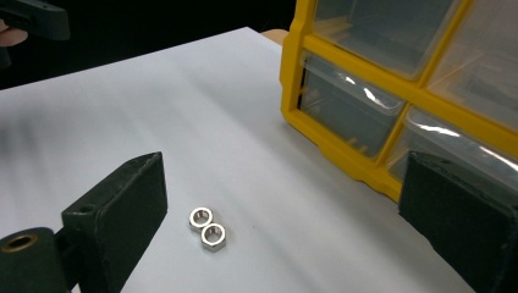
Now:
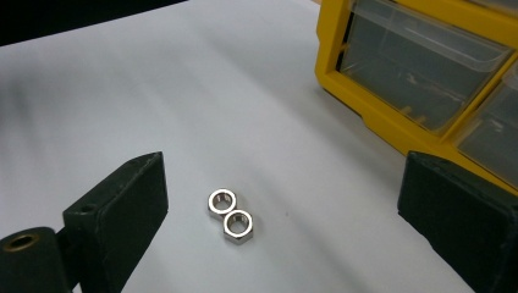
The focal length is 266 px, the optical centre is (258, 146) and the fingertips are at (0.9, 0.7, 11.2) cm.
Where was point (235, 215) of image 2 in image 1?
[211, 227]
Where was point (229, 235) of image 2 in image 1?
[205, 243]
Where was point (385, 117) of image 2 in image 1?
[335, 147]
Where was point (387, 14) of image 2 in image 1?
[327, 70]
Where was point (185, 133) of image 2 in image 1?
[170, 161]
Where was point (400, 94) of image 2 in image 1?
[346, 129]
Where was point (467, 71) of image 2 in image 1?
[384, 114]
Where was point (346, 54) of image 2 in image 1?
[304, 96]
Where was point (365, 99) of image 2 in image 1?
[320, 132]
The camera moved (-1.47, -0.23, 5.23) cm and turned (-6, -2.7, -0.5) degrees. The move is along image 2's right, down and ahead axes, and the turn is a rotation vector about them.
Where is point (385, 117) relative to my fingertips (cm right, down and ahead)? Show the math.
In image 1: (335, 147)
Lens distortion: small
Corrected for the turn = (335, 147) rotated by (6, 2.7, 0.5) degrees = (349, 120)
Disparity in x = 349 - 385 = -36 px
Pixels from centre = 349 - 258 = 91 px
Depth = (focal length × move right - pixels from centre × move ahead) / disparity = (266 × (-1.47) - 91 × 5.23) / (-36) = (-391.02 - 475.93) / (-36) = -866.95 / (-36) = 24.1 cm
Right of the camera = (x - centre x) × depth / focal length = (385 - 258) × 24.1 / 266 = 11.5 cm
Down from the camera = (y - centre y) × depth / focal length = (117 - 146) × 24.1 / 266 = -2.6 cm
Offset = (right, down, depth) - fingertips = (11.5, -2.6, 24.1) - (0.9, 0.7, 11.2) = (10.6, -3.3, 12.9) cm
Would the fingertips close on that exact spot? no
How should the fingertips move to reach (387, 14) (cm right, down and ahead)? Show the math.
In image 1: (327, 70)
Lens distortion: small
Corrected for the turn = (327, 70) rotated by (6, 2.7, 0.5) degrees = (344, 38)
Disparity in x = 344 - 387 = -43 px
Pixels from centre = 344 - 258 = 86 px
Depth = (focal length × move right - pixels from centre × move ahead) / disparity = (266 × (-1.47) - 86 × 5.23) / (-43) = (-391.02 - 449.78) / (-43) = -840.8 / (-43) = 19.6 cm
Right of the camera ≈ 9.6 cm
Down from the camera ≈ -9.9 cm
Offset = (right, down, depth) - fingertips = (9.6, -9.9, 19.6) - (0.9, 0.7, 11.2) = (8.7, -10.6, 8.4) cm
Would the fingertips close on that exact spot? no
